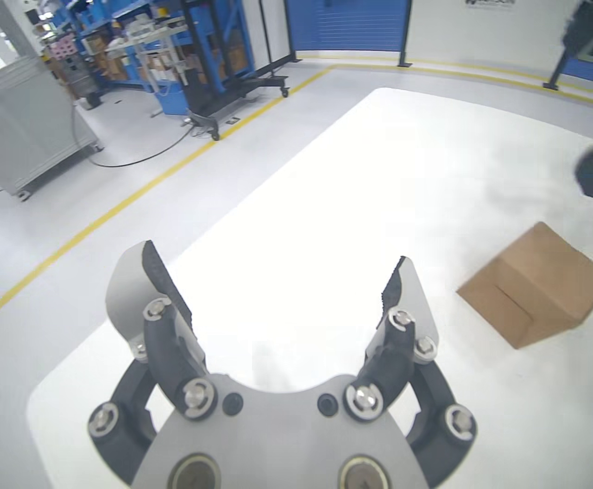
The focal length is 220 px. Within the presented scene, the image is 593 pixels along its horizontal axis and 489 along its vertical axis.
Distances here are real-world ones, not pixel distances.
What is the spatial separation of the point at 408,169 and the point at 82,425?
0.590 m

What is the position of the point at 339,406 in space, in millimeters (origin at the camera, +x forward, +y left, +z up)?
(57, -15, -41)

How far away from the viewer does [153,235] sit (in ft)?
4.229

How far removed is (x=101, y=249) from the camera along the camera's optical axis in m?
1.283

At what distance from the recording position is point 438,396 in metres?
0.069

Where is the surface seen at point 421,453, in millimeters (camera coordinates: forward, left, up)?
(57, -39, -57)

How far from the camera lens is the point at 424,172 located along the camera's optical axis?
391 millimetres

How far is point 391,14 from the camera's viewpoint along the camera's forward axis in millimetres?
2107

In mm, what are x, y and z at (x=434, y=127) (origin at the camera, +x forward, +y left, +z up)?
(474, -337, 270)

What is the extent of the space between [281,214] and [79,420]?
363mm

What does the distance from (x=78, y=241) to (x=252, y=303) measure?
5.555ft

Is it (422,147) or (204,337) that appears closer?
(204,337)

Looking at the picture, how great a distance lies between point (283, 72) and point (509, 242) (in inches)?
140.23

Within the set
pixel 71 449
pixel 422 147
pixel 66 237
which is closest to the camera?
pixel 71 449

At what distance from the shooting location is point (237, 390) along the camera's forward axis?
61 millimetres

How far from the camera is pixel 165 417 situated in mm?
212

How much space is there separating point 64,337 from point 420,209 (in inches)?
57.26

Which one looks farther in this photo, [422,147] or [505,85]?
[505,85]

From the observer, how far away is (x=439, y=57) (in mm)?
2145

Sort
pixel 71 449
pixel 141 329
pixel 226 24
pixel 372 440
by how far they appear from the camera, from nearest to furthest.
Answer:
pixel 372 440 → pixel 141 329 → pixel 71 449 → pixel 226 24

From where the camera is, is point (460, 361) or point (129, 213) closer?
point (460, 361)

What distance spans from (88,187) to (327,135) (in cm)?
218.5

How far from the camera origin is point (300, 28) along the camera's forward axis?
2.753m
